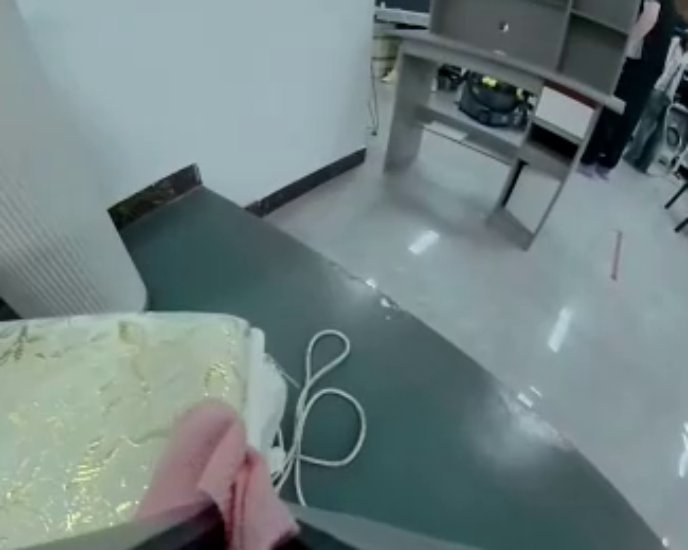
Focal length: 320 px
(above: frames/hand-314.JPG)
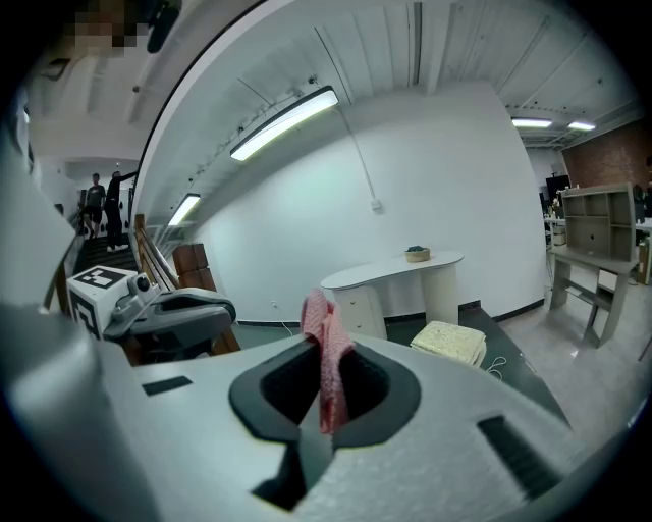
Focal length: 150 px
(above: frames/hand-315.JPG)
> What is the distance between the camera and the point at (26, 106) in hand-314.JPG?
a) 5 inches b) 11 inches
b) 11 inches
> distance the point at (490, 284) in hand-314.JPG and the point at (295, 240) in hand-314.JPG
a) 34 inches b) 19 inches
a) 34 inches
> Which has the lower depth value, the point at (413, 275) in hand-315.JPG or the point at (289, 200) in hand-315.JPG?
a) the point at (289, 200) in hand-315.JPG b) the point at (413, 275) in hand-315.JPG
b) the point at (413, 275) in hand-315.JPG
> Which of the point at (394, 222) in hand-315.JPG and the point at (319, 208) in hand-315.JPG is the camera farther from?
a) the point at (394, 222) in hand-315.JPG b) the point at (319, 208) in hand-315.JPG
b) the point at (319, 208) in hand-315.JPG
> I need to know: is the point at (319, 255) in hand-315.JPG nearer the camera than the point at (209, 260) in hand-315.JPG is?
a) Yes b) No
a) Yes
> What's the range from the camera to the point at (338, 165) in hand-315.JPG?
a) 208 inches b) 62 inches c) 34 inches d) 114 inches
b) 62 inches
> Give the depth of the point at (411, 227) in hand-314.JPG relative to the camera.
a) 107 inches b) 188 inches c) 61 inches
c) 61 inches
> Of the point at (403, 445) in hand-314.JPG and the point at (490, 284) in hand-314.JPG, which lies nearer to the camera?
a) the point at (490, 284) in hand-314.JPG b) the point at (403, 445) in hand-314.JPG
b) the point at (403, 445) in hand-314.JPG
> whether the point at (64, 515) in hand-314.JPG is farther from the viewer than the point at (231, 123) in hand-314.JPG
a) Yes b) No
b) No
